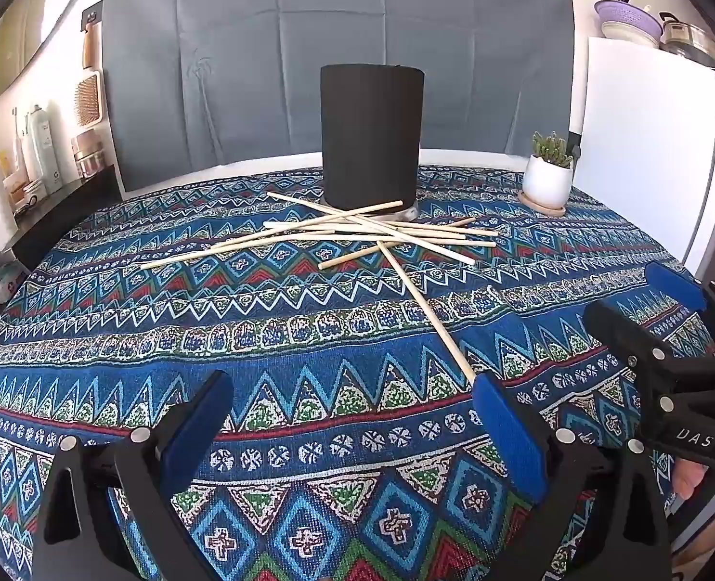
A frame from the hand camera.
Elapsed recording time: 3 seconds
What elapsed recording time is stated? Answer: The stated elapsed recording time is 3 seconds.
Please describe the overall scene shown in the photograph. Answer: Several thin, light-coloured sticks lie in a loose pile on a blue cloth with geometric patterns, in front of a black cylinder. A small plant in a white pot stands to the right, and a grey sheet hangs behind the arrangement. Black gripper jaws with blue pads extend into the foreground.
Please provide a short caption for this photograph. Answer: Wooden sticks on a patterned cloth
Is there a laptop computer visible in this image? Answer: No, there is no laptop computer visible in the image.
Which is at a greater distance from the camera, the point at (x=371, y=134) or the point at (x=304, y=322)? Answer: the point at (x=371, y=134)
